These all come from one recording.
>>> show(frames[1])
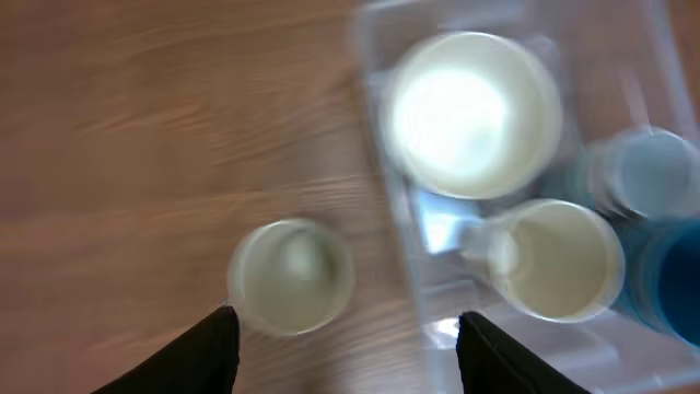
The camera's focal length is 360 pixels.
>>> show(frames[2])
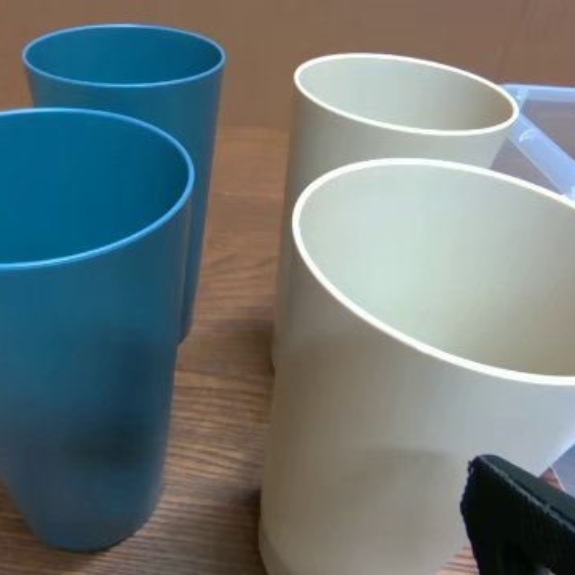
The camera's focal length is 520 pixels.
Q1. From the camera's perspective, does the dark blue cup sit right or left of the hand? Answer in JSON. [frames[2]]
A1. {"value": "left"}

